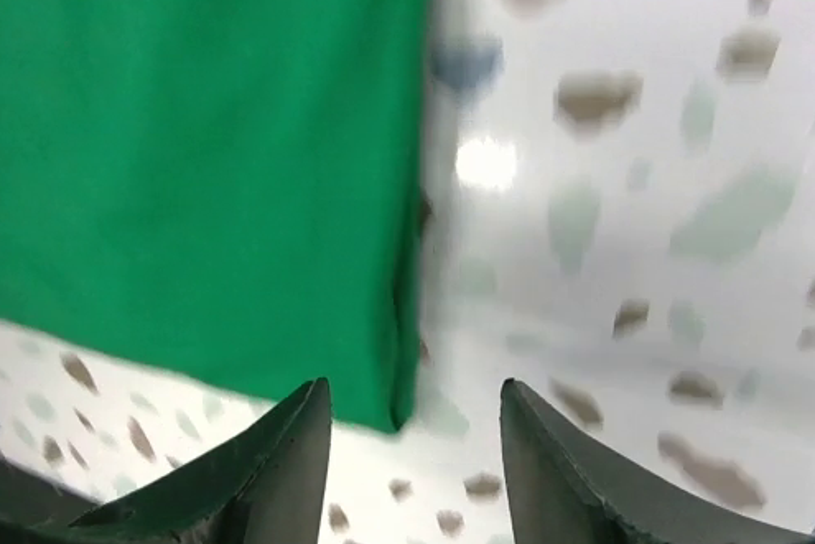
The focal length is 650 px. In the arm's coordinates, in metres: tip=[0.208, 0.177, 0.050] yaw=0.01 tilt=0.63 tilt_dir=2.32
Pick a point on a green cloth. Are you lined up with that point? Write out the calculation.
Green cloth: pixel (152, 111)
Spot straight below the gripper: (479, 324)
Offset right in the image ≈ -0.094 m
Offset up in the image ≈ 0.055 m
Image right, in the arm's axes = (cos(yaw), sin(yaw)) = (cos(0.01), sin(0.01)) = (1.000, 0.010)
Image up, in the arm's axes = (-sin(yaw), cos(yaw)) = (-0.010, 1.000)
Move = offset right × image right + offset up × image up = -0.094 × (1.000, 0.010) + 0.055 × (-0.010, 1.000) = (-0.095, 0.054) m
Goal = tip + move = (0.208, 0.177) + (-0.095, 0.054) = (0.113, 0.231) m
Length of the move = √((-0.095)² + 0.054²) = 0.109 m
Lined up (within 0.02 m)? 0.109 ≥ 0.02, so no
